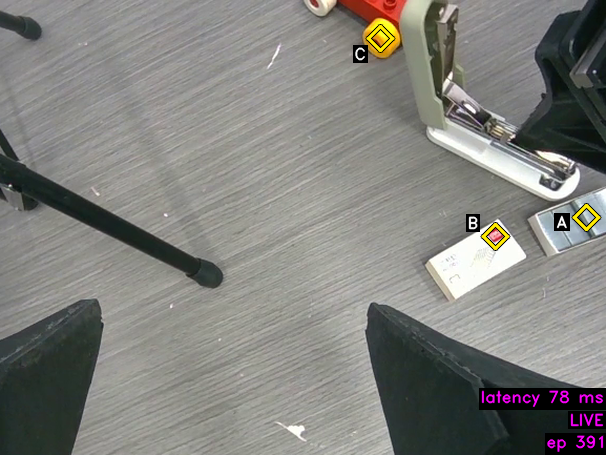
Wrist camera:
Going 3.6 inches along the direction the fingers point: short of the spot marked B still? Yes
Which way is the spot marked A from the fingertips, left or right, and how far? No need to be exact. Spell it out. Right: nine inches
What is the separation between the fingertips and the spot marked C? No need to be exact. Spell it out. Eleven inches
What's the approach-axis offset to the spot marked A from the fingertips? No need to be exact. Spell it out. Five inches
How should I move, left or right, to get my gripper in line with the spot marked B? Right
